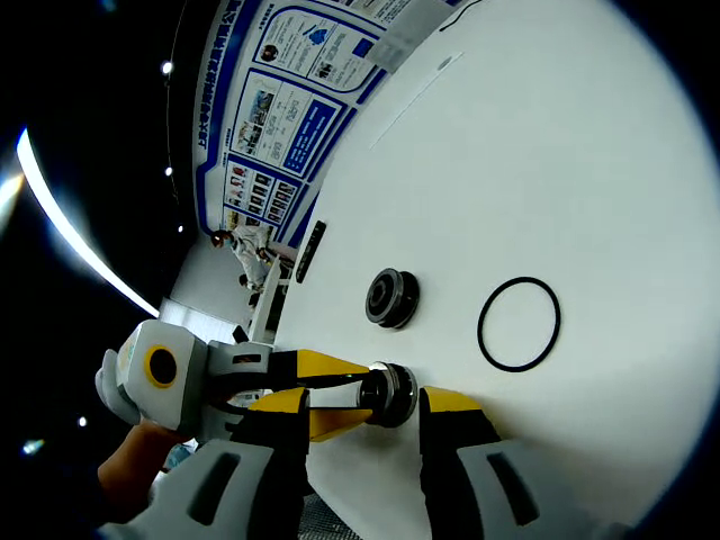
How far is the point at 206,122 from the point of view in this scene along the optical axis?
6.104 ft

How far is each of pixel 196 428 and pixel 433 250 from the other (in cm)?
21.3

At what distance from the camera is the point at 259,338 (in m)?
1.887

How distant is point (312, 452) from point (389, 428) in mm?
149

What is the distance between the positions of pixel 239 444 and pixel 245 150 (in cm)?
306.4

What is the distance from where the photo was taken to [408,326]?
161mm

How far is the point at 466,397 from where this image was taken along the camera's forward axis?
93mm

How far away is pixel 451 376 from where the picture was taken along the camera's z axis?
11.3cm

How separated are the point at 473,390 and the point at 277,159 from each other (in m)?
2.954

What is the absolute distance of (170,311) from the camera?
3300 mm

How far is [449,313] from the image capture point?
0.132 meters

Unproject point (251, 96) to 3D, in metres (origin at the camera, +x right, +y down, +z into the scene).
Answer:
(-1.130, -1.822, 1.655)

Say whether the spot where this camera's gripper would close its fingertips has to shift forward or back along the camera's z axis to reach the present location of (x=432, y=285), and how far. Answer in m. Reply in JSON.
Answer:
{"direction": "forward", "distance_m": 0.030}

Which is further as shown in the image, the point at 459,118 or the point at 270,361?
the point at 459,118

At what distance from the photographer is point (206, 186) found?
9.217ft

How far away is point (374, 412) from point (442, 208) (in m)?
0.152

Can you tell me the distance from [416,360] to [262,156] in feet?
9.774

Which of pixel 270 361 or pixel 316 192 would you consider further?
pixel 316 192

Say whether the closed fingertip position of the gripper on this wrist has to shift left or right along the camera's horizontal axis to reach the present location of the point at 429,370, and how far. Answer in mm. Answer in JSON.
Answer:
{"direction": "right", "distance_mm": 34}

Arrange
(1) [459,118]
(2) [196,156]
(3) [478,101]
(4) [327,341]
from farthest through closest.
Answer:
1. (2) [196,156]
2. (4) [327,341]
3. (1) [459,118]
4. (3) [478,101]

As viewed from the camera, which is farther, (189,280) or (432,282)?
(189,280)

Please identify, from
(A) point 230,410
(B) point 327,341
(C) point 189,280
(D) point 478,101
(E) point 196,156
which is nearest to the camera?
(A) point 230,410

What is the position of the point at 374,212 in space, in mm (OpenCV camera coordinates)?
(12, -86, 302)

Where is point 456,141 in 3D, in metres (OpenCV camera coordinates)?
(0.085, -0.127, 0.183)

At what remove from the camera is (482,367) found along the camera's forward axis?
0.099 m

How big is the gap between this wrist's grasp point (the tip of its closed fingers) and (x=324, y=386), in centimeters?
3.5

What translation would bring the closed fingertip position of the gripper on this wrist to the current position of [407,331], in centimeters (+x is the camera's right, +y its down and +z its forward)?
(2.6, -2.5, 3.5)
